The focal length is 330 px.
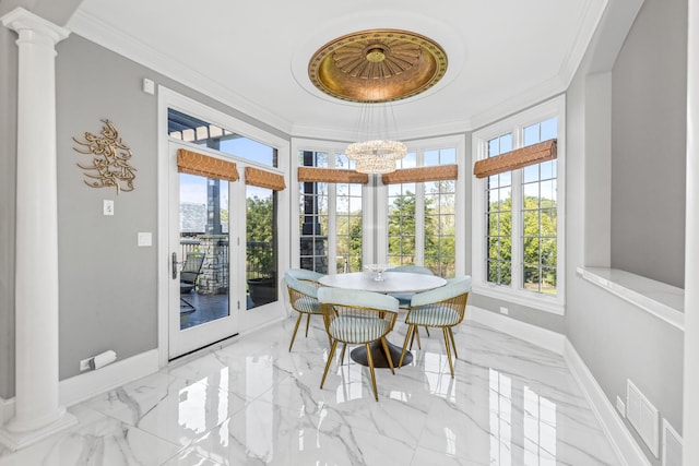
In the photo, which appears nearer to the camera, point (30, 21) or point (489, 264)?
point (30, 21)

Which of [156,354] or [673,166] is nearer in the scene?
[673,166]

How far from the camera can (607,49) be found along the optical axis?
238cm

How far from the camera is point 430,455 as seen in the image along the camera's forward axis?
1.84 m

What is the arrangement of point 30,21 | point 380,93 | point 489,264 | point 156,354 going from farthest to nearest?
1. point 489,264
2. point 380,93
3. point 156,354
4. point 30,21

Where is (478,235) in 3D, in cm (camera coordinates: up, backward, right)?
(-3, -438, 171)

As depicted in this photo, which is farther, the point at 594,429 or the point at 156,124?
the point at 156,124

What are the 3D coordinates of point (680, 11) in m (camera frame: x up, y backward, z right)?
(1.27, -1.91, 1.90)

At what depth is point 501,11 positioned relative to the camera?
2367 millimetres

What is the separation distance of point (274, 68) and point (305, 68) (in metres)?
0.30

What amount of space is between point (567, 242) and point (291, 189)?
3.37m

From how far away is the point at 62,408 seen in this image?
2135 millimetres

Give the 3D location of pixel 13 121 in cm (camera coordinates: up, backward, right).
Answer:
(70, -207, -210)

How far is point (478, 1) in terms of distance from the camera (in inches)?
89.2

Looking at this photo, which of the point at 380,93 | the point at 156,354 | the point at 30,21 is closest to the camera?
the point at 30,21

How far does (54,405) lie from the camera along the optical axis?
2.07m

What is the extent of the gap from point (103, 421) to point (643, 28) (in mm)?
4421

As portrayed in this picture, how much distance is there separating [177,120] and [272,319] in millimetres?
2618

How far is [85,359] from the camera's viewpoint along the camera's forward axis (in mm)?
2420

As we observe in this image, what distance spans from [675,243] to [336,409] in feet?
7.69

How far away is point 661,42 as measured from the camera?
6.81 ft

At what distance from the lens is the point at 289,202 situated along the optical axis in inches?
185

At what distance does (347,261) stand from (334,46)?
3109 millimetres
